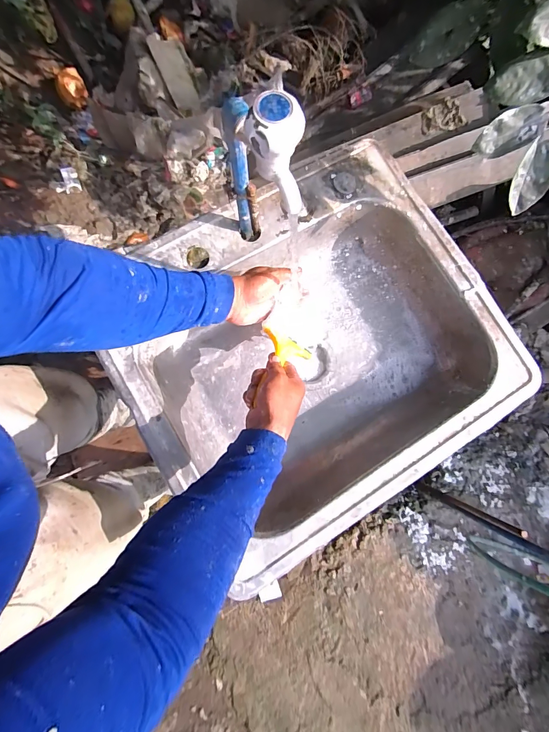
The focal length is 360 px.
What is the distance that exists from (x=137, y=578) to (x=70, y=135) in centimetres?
216.7

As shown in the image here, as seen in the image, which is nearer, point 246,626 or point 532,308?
point 246,626

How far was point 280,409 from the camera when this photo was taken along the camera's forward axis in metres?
0.475

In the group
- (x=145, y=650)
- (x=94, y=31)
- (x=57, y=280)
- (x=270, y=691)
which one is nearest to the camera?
(x=145, y=650)

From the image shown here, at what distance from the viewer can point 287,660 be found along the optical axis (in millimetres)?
1335

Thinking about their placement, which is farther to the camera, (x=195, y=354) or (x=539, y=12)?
(x=195, y=354)

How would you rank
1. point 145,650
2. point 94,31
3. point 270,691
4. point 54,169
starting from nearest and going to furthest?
1. point 145,650
2. point 270,691
3. point 54,169
4. point 94,31

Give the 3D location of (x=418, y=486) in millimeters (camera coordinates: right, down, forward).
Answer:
(556, 456, 1400)

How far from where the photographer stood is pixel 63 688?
221 mm

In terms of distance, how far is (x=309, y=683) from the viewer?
51.72 inches

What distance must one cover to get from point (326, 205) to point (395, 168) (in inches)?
6.47

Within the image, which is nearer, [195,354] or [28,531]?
[28,531]

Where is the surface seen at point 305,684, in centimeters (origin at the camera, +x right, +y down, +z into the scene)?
(10.7, 110.5, 131.4)

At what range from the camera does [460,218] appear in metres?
1.734

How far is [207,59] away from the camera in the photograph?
73.29 inches

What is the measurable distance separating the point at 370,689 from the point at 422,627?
279mm

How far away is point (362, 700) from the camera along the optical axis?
1320mm

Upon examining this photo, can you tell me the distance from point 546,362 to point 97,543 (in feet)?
5.992

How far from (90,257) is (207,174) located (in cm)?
171.0

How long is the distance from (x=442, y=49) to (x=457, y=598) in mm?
1608

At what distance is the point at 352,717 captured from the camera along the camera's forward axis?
1.304 metres

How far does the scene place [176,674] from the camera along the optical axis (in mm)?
305

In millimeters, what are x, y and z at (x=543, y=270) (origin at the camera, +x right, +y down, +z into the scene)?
(1153, -416, 1499)
